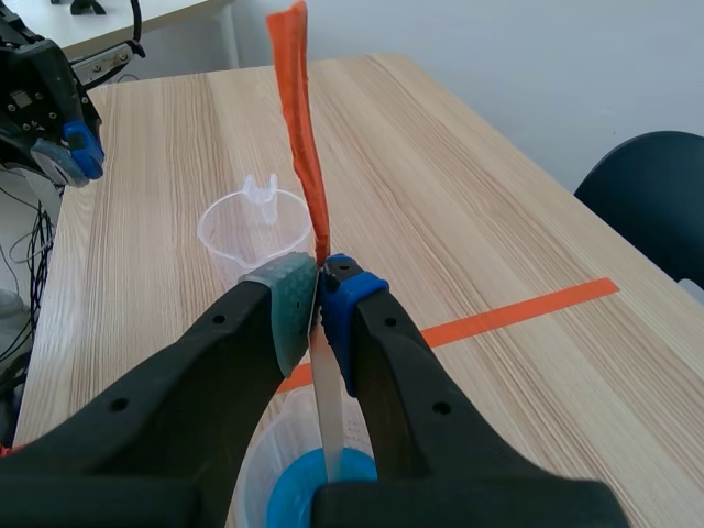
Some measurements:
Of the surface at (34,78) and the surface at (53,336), the surface at (34,78) is higher.
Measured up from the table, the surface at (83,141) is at 0.18 m.
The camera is 0.32 m above the table.
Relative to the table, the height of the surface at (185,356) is 0.25 m.
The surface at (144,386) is 0.25 m above the table.
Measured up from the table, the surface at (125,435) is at 0.26 m.
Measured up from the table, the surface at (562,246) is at 0.00 m.
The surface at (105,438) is 0.26 m above the table.
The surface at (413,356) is 0.25 m above the table.
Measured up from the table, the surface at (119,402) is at 0.25 m.
